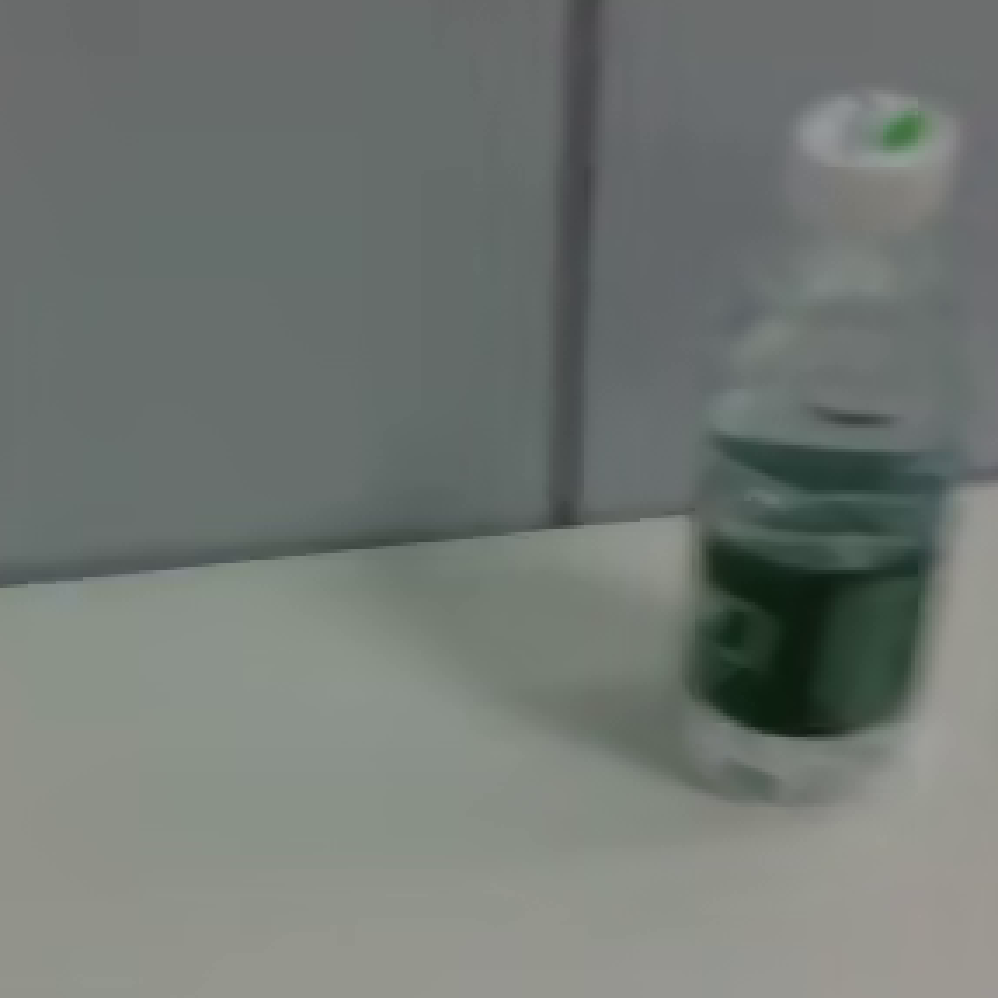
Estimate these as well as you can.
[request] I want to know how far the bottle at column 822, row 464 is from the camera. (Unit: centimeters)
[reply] Estimated at 45.8 cm.
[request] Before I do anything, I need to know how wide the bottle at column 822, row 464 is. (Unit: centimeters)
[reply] Approximately 5.5 cm.
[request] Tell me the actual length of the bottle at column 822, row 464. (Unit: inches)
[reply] I'd guess 6.5 in.
